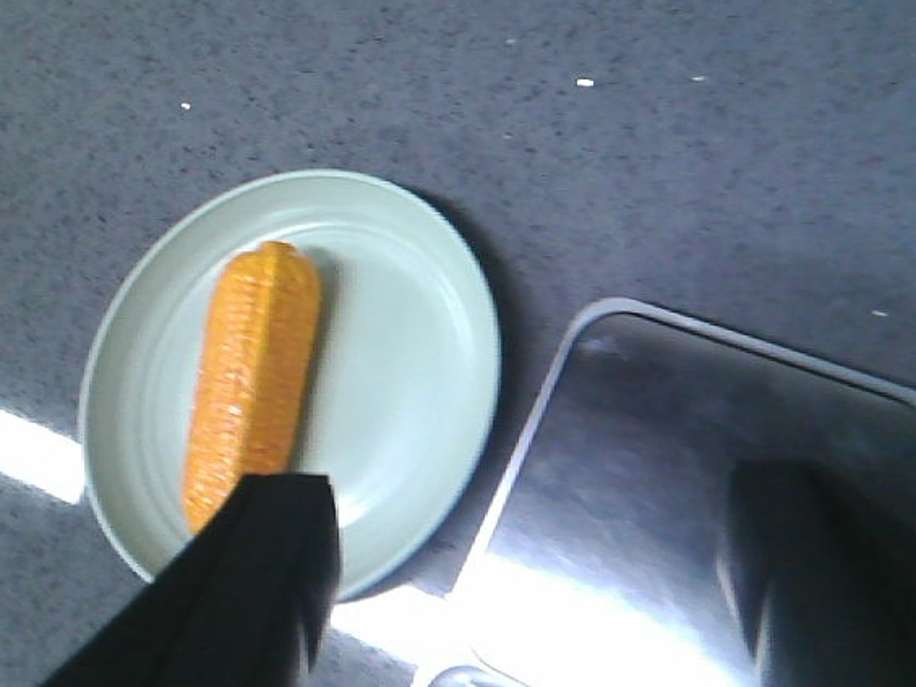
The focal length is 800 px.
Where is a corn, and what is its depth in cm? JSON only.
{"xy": [261, 324], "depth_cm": 33.6}
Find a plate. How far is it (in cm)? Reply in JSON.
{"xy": [406, 368], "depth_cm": 35.4}
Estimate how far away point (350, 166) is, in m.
0.396
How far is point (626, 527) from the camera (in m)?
0.291
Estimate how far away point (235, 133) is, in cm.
41.9
